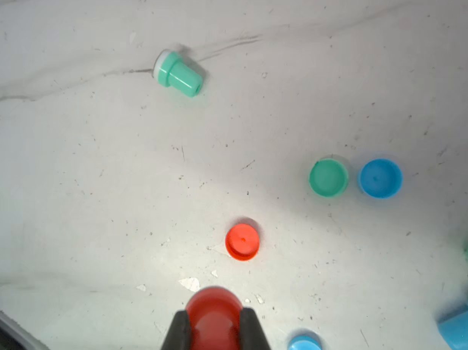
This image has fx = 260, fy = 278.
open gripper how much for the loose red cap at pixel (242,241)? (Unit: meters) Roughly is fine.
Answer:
Approximately 0.03 meters
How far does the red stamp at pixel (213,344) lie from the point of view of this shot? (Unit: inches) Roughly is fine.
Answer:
Approximately 3 inches
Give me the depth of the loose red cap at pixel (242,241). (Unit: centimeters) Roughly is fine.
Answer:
Approximately 20 centimeters
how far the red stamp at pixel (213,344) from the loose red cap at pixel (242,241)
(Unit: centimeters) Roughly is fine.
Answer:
Approximately 13 centimeters
